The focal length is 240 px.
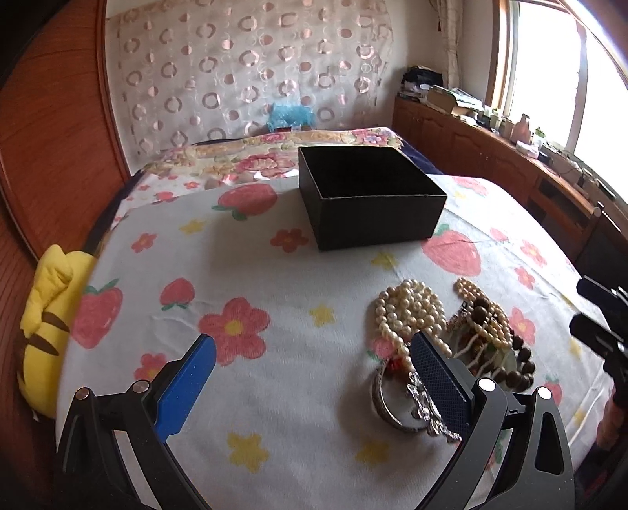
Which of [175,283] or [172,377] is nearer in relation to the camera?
[172,377]

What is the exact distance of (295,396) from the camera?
0.14 metres

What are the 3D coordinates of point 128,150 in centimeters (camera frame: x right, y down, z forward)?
(-161.7, -101.1, 145.5)

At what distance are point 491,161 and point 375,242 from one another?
1.46 metres

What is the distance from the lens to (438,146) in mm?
1488

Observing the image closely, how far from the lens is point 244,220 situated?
257 mm

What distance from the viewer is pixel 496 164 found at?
3.391 ft

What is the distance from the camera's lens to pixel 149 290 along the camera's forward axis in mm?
188

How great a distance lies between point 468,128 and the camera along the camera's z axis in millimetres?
1150

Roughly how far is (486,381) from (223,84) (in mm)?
2114

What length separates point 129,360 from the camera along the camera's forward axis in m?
0.14

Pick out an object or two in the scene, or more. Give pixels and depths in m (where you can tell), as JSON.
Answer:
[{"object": "pearl necklace", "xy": [408, 309]}, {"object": "open black box", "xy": [369, 200], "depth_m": 0.189}, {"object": "patterned curtain", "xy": [243, 70], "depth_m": 1.354}, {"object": "yellow plush toy", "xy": [47, 318]}, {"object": "chain", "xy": [396, 408]}]

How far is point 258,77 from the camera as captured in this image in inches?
56.39

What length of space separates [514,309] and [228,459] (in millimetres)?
274

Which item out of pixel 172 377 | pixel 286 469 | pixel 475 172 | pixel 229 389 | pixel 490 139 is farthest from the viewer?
pixel 475 172

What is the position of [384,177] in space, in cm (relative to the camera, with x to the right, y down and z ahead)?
(9.5, -11.9, 29.6)

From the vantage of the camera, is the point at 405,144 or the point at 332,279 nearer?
the point at 332,279

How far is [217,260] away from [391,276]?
0.16 meters
